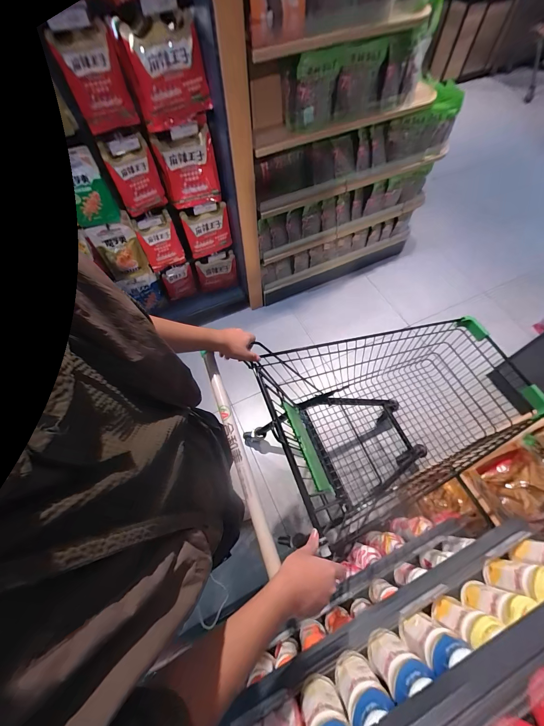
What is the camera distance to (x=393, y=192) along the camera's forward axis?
173.7 cm

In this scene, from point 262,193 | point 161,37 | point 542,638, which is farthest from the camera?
point 262,193

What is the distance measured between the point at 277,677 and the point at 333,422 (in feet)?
2.43

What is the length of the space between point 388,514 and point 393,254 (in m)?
1.81

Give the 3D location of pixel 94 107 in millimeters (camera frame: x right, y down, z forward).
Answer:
(-650, -933, 1060)

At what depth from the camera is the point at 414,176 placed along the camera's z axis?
1718 millimetres

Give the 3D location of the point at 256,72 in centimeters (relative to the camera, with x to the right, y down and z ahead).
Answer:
(-5.9, -110.5, 110.4)

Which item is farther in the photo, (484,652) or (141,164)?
(141,164)

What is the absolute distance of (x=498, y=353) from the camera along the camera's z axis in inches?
36.04

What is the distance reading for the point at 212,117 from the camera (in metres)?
1.17

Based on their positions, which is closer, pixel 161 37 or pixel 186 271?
pixel 161 37

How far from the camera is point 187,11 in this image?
100.9 centimetres

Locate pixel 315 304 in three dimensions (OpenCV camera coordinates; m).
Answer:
(0.306, -0.412, 2.032)

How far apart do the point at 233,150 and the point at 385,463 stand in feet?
4.53

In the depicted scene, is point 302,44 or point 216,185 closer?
point 302,44

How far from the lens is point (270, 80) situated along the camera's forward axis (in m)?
1.16

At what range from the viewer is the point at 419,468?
103.1cm

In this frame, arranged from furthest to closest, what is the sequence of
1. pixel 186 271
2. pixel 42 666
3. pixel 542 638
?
1. pixel 186 271
2. pixel 542 638
3. pixel 42 666

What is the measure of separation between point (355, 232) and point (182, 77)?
1202mm

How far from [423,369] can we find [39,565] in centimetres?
125.6

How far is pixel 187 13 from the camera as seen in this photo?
101.2cm

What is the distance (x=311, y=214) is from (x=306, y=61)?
1.982 feet

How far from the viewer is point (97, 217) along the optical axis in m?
1.26
